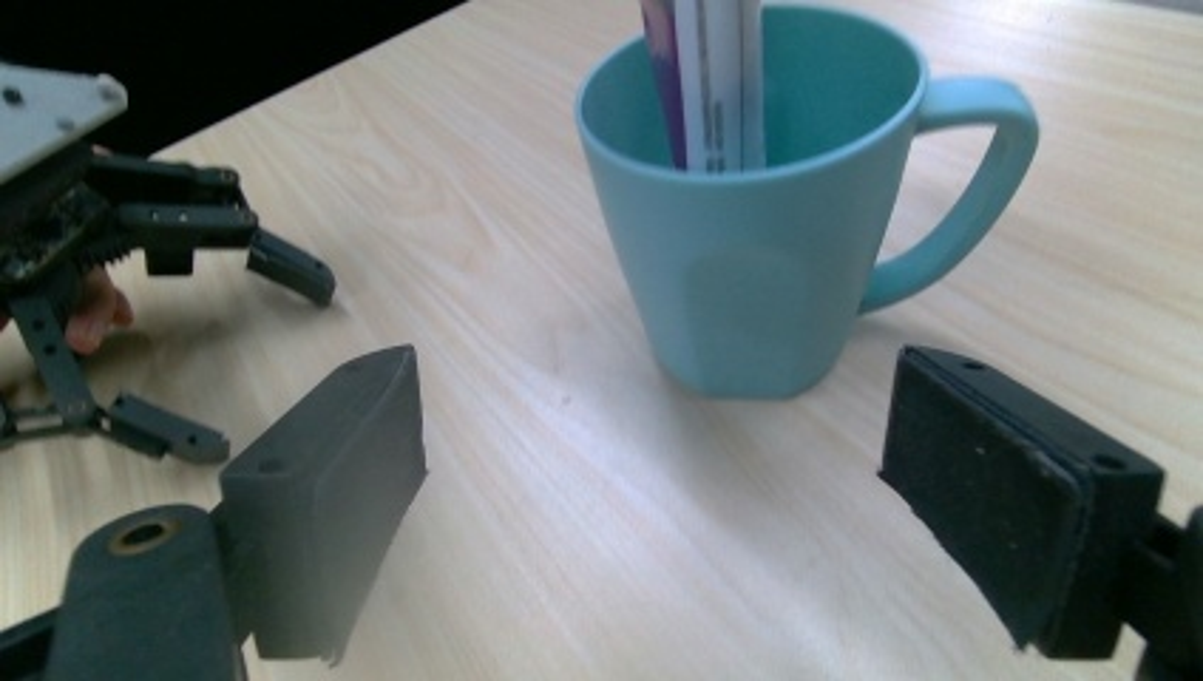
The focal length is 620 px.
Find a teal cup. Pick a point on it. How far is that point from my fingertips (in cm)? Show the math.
Where the fingertips would meet: at (649, 375), depth ≈ 11.2 cm
Teal cup: at (744, 248), depth ≈ 14.9 cm
Ahead = object depth - fingertip depth = 14.9 - 11.2 = 3.7 cm
Right of the fingertips ≈ 2.6 cm
Down from the fingertips ≈ -2.9 cm
Straight-line distance = √(ahead² + right² + down²) = √(3.7² + 2.6² + (-2.9)²) = 5.4 cm
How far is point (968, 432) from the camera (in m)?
0.076
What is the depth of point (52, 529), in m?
0.236
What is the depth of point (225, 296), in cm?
31.3
